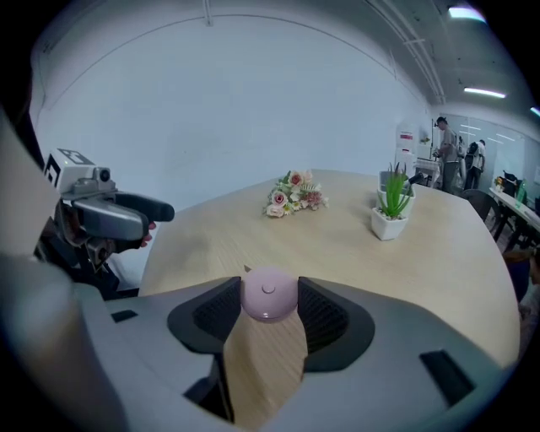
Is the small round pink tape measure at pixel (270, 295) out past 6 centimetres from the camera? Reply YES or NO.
YES
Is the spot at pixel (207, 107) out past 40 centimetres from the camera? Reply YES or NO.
YES
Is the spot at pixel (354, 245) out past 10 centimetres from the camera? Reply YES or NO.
YES
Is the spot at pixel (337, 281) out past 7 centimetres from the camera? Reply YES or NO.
YES
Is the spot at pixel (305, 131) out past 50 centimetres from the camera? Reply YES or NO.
YES
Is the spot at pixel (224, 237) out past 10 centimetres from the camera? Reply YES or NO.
YES
